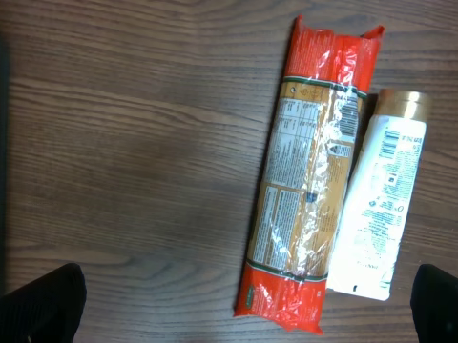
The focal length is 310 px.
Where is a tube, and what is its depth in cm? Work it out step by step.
Position in the image: (378, 199)
Opposite edges: (355, 294), (401, 91)
Span in the image = √((401 - 355)² + (294 - 91)²) = 208 px
True span ≈ 21.0 cm
Distance from the camera = focal length × true span / span in the image = 310 × 21.0 / 208 = 31.3 cm
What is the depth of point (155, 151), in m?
0.314
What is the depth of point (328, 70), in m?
0.278
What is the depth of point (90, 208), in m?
0.316
